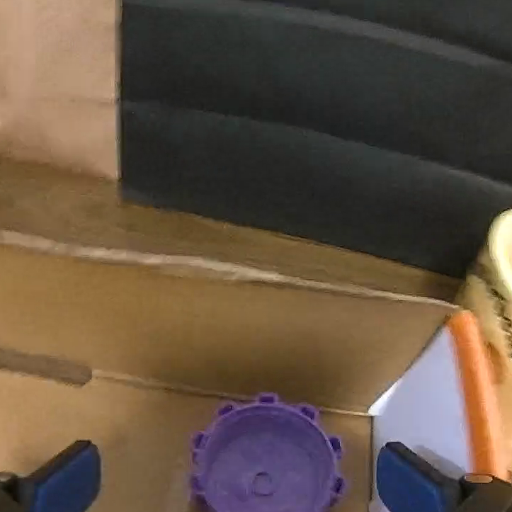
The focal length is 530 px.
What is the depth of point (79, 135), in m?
0.306
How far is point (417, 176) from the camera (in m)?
0.252
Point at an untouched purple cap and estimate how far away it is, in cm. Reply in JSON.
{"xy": [265, 481], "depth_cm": 17.3}
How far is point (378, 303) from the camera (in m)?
0.168
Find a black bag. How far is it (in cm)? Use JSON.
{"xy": [381, 13], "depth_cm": 19.9}
